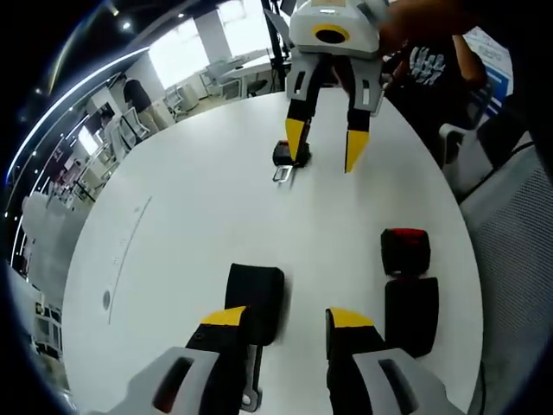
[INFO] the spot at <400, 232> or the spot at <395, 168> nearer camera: The spot at <400, 232>.
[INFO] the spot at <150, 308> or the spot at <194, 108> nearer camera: The spot at <150, 308>.
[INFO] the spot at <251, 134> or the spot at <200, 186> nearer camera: The spot at <200, 186>.
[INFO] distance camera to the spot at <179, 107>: 302.8cm.
